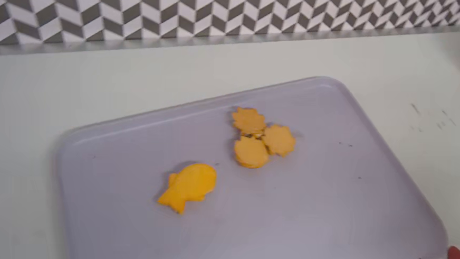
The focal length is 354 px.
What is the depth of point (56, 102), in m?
0.410
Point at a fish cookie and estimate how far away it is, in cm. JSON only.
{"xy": [188, 188], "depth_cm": 37.1}
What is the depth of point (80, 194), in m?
0.352
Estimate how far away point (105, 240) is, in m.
0.331
